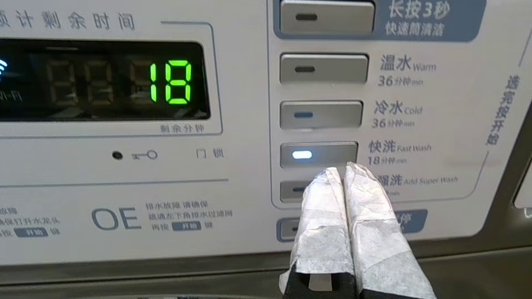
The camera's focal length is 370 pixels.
Input: Suppose you trimmed away the left half of the picture. Would most of the display remain?
Output: no
Input: Tap the lowest grey button near <334, 68> on its left side, camera view. Does the lowest grey button near <334, 68> end up closer or farther, relative to the display?
Output: farther
